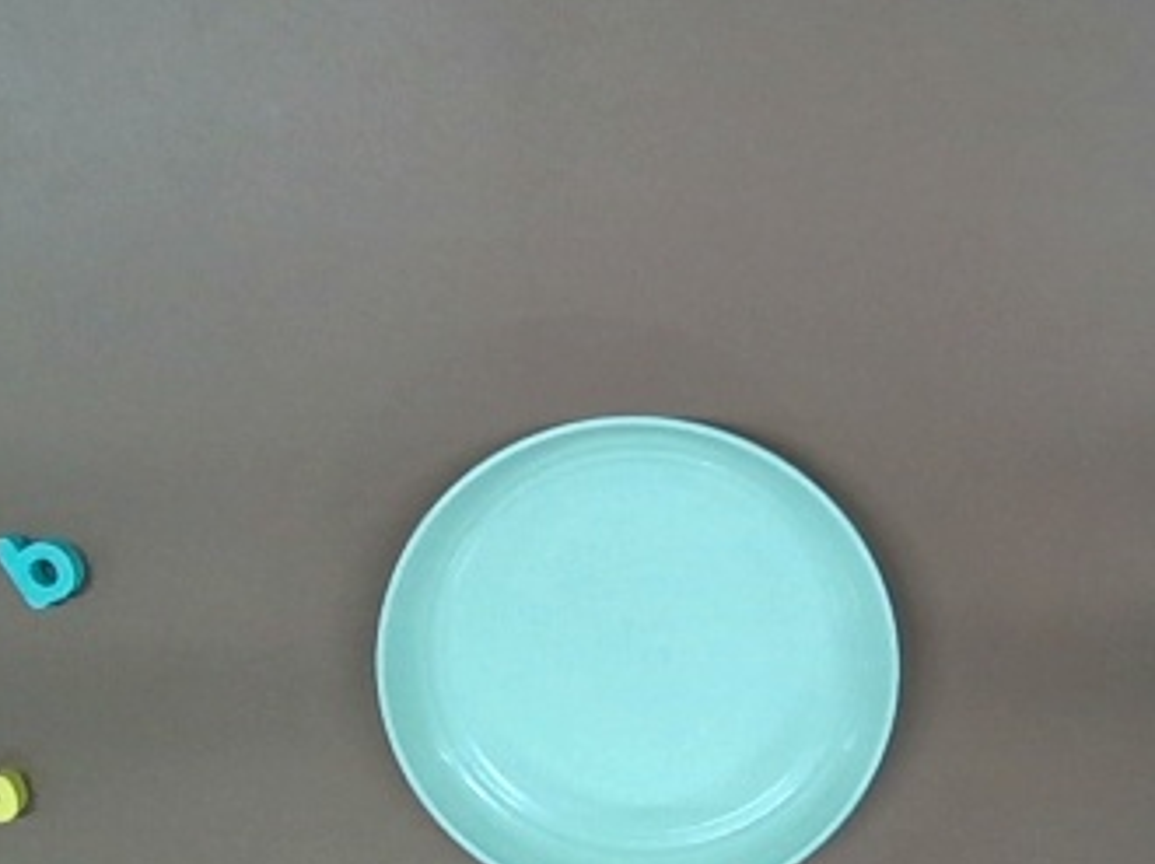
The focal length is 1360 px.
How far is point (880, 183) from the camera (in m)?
0.503
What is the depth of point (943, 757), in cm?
54.6
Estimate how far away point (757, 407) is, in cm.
51.9
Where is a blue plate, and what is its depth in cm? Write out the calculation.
Pixel: (635, 662)
Edges: (379, 664), (897, 664)
Size in pixels = 897 - 379 = 518 px
Real size ~ 19.7 cm
Depth = focal length * real size / size in pixels = 1360 * 19.7 / 518 = 51.7 cm
